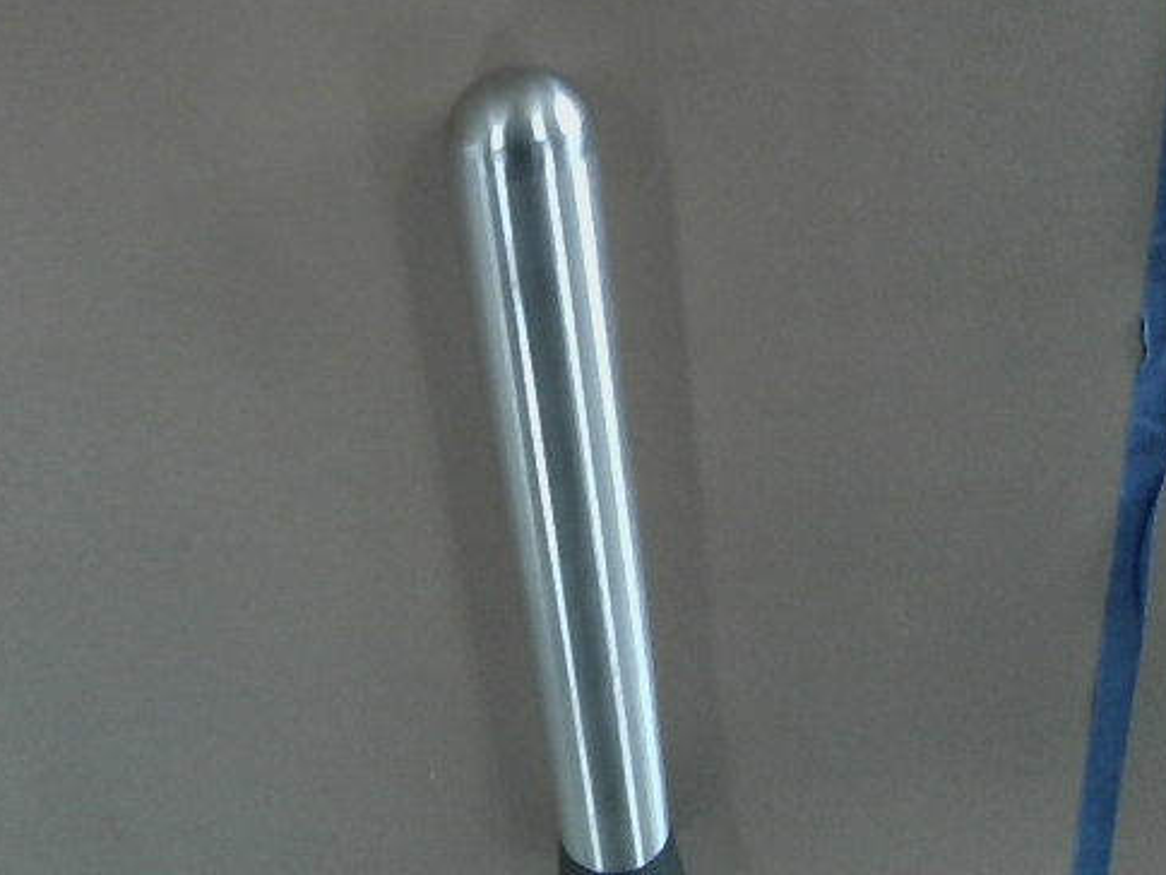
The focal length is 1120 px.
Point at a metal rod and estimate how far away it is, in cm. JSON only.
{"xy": [525, 152], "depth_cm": 18.2}
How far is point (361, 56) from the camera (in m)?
0.180
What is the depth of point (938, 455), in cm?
22.7
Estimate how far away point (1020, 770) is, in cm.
27.6
